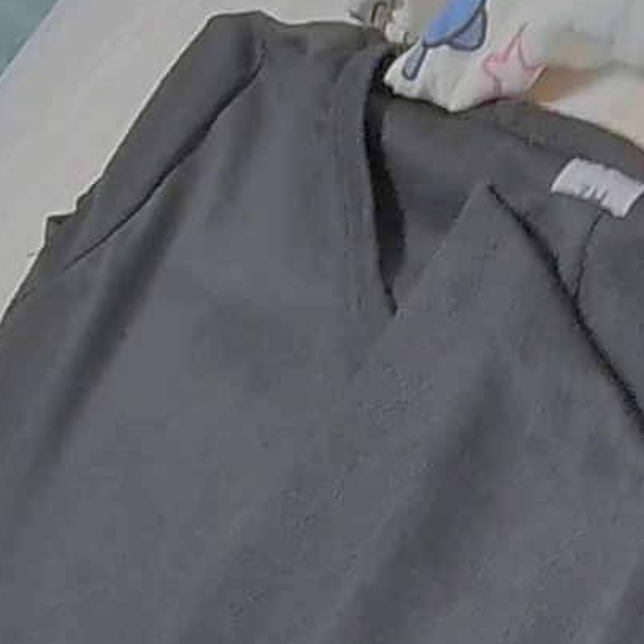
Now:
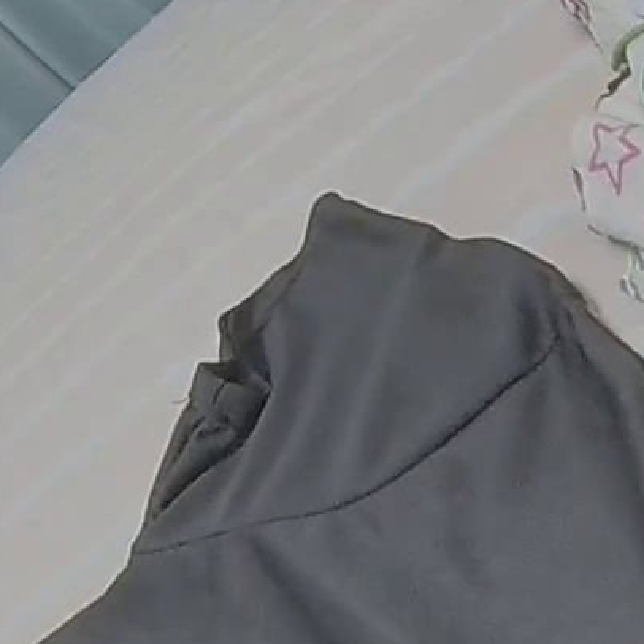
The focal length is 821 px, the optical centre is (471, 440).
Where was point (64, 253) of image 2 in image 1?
out of view
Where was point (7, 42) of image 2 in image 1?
out of view
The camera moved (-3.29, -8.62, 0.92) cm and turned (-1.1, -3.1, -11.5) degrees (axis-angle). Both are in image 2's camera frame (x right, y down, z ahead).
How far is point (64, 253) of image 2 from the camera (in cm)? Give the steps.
Same point in image 1: out of view, so can't triangulate
Estimated depth ≈ 60.4 cm
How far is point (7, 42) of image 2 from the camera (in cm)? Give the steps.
Same point in image 1: out of view, so can't triangulate
Estimated depth ≈ 129.0 cm
